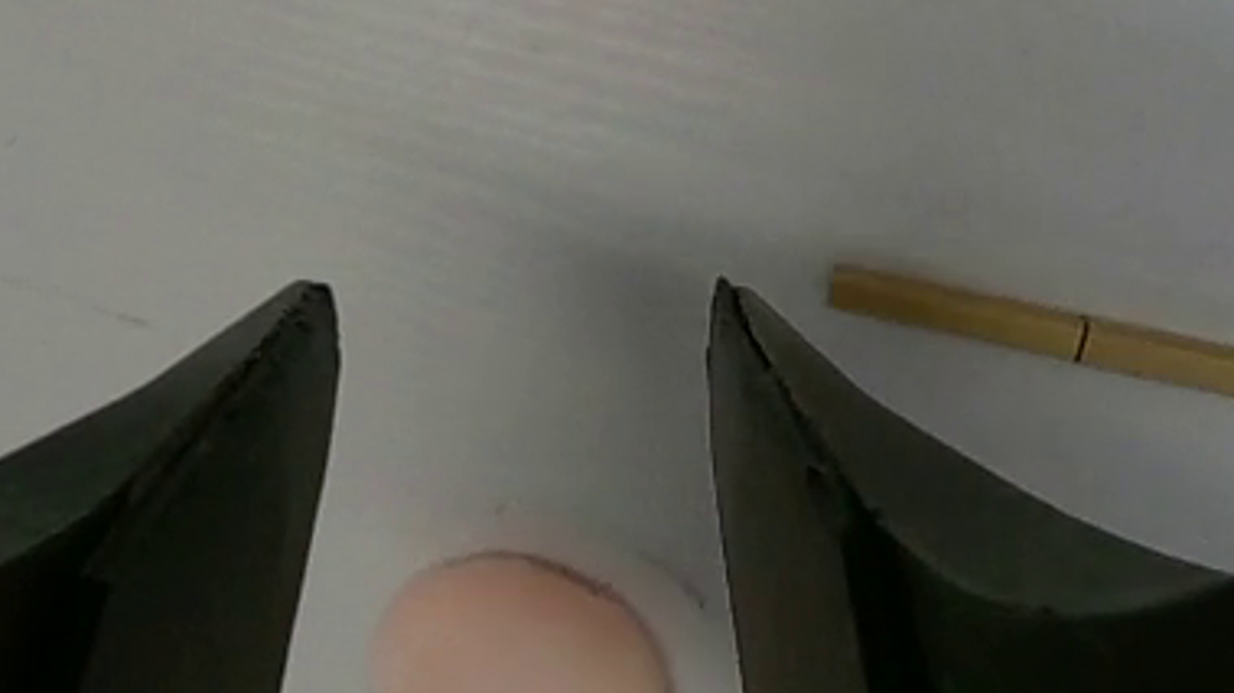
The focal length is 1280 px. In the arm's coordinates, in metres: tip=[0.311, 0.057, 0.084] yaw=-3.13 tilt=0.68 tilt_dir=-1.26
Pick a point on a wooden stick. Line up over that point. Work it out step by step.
Wooden stick: pixel (1082, 339)
Where the gripper would land: (632, 174)
Gap right in the picture ≈ 0.074 m
Gap up in the picture ≈ -0.022 m
Picture right, in the arm's axes = (cos(yaw), sin(yaw)) = (cos(-3.13), sin(-3.13)) = (-1.000, -0.012)
Picture up, in the arm's axes = (-sin(yaw), cos(yaw)) = (0.012, -1.000)
Move = gap right × picture right + gap up × picture up = 0.074 × (-1.000, -0.012) + (-0.022) × (0.012, -1.000) = (-0.074, 0.021) m
Target = tip + move = (0.311, 0.057) + (-0.074, 0.021) = (0.237, 0.078) m
Distance to move = √((-0.074)² + 0.021²) = 0.077 m
Lined up before moving (within 0.02 m)? 0.077 ≥ 0.02, so no
